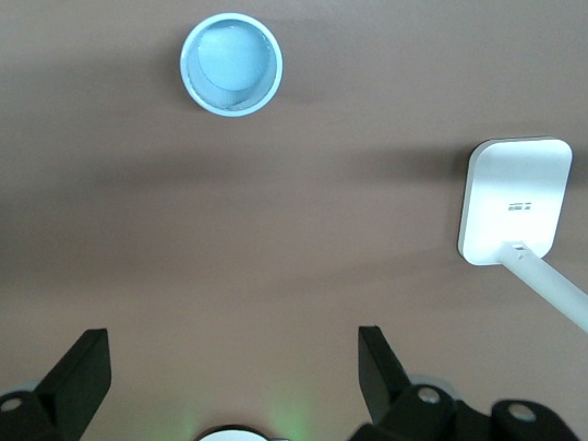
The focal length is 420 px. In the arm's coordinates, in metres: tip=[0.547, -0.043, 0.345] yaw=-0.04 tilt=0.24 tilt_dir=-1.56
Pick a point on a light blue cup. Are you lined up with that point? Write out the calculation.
Light blue cup: pixel (231, 64)
Going straight down, the gripper lands at: (245, 127)
Offset right in the image ≈ -0.013 m
Offset up in the image ≈ 0.072 m
Image right, in the arm's axes = (cos(yaw), sin(yaw)) = (cos(-0.04), sin(-0.04)) = (0.999, -0.040)
Image up, in the arm's axes = (-sin(yaw), cos(yaw)) = (0.040, 0.999)
Move = offset right * image right + offset up * image up = -0.013 * (0.999, -0.040) + 0.072 * (0.040, 0.999) = (-0.010, 0.072) m
New position = tip + move = (0.547, -0.043) + (-0.010, 0.072) = (0.537, 0.029) m
Distance to move = sqrt((-0.010)^2 + 0.072^2) = 0.073 m
Lined up (within 0.02 m)? 0.073 >= 0.02, so no
